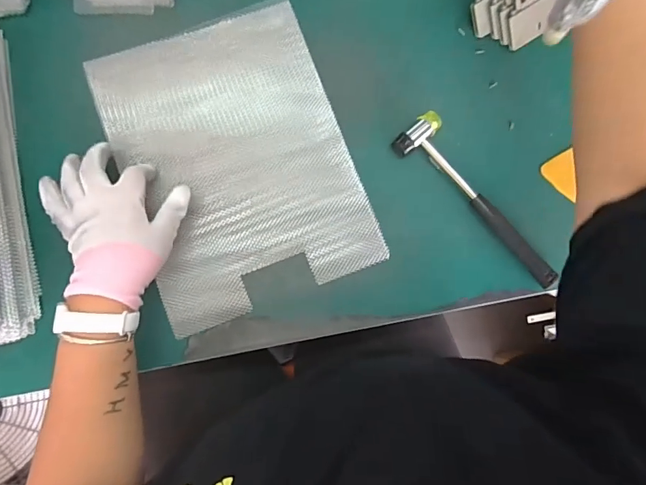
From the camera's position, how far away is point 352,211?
485 millimetres

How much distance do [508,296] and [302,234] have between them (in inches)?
9.43

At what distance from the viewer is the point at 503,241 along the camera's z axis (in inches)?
18.74

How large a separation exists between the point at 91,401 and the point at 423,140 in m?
0.420

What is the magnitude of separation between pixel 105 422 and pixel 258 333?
15.9 centimetres

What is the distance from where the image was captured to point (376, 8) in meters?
0.530

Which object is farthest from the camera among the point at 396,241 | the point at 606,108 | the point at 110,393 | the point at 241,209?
the point at 396,241

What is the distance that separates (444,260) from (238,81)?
1.068 ft

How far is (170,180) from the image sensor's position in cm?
48.1

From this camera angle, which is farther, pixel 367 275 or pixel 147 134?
pixel 367 275

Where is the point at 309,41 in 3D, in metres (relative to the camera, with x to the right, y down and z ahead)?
(-0.016, -0.255, 0.537)

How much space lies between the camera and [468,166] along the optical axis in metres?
0.515

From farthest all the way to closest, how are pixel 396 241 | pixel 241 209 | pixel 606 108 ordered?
pixel 396 241 > pixel 241 209 > pixel 606 108

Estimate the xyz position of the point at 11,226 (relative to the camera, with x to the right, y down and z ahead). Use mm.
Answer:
(-323, -17, 453)

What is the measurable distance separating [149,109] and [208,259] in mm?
188

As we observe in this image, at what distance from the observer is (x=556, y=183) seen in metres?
0.499

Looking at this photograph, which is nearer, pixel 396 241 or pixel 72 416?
pixel 72 416

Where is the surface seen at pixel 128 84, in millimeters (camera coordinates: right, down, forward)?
(-223, -182, 494)

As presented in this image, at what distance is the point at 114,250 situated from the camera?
0.405 meters

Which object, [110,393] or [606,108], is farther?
[110,393]

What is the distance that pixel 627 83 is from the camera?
0.328m

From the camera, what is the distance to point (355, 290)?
0.560 m

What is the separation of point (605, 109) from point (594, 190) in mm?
66
